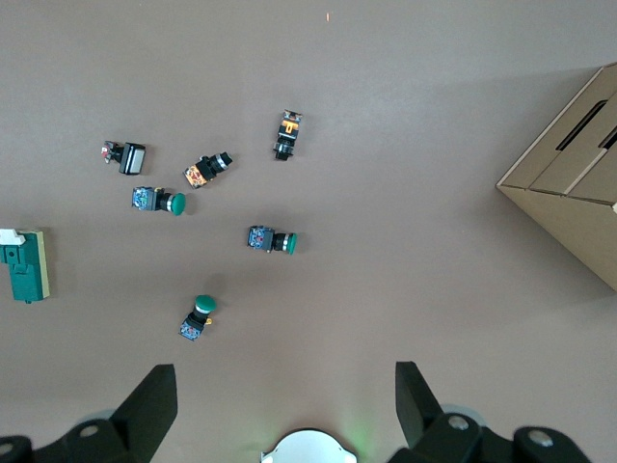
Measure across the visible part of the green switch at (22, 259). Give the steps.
Actual size ≈ 12.8 cm
Opposite edges: (19, 231), (28, 303)
Size in pixels = sqrt((28 - 19)^2 + (303 - 231)^2) = 73 px
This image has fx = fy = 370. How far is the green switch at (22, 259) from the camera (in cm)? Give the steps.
Distance from the camera = focal length * actual size / size in pixels = 370 * 12.8 / 73 = 64.9 cm
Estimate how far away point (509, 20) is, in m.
0.573
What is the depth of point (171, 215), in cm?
64.0
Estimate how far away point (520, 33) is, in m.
0.576
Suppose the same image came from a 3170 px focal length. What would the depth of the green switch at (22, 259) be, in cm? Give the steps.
Distance from the camera = focal length * actual size / size in pixels = 3170 * 12.8 / 73 = 555.8 cm
